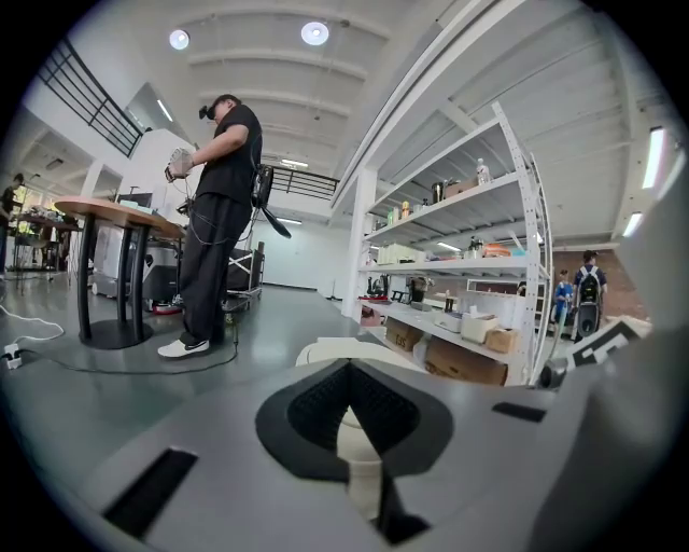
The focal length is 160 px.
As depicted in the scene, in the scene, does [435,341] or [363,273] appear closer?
[435,341]

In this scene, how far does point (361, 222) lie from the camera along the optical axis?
84.01 inches

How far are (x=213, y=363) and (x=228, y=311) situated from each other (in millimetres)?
568

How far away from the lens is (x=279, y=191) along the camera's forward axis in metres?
3.691

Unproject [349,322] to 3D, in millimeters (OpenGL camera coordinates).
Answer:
(31, -556, -1928)

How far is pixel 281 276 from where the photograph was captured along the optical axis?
4.512 meters

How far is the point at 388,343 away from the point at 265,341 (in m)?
1.214

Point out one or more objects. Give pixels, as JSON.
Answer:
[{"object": "standing person", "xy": [214, 215]}, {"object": "bin", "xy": [336, 350]}]

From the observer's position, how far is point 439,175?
1121 mm

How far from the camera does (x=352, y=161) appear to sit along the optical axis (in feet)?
7.732

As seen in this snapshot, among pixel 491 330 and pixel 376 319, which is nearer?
pixel 491 330

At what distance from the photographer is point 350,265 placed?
7.203 feet

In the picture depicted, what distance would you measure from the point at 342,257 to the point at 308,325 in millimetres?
3646

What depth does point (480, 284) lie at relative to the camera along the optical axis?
4673 mm

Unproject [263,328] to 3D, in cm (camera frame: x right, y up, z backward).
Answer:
(-74.3, -45.6, -131.8)

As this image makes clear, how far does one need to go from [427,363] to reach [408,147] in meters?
2.587

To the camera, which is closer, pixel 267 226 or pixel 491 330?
pixel 491 330

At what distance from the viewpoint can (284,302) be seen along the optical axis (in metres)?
2.535
